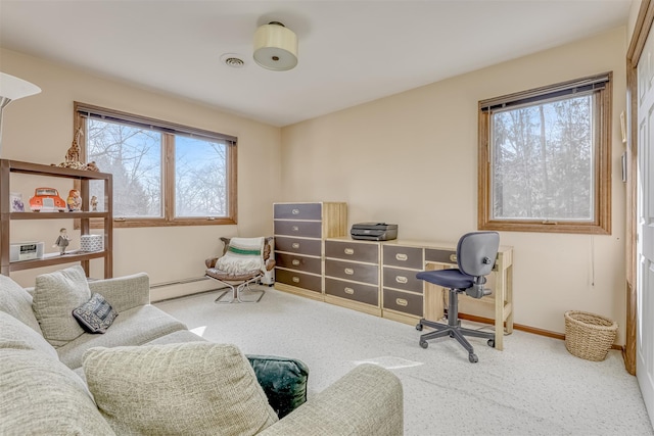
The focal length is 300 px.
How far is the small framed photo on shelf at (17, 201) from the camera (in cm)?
225.4
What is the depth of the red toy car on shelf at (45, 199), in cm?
239.5
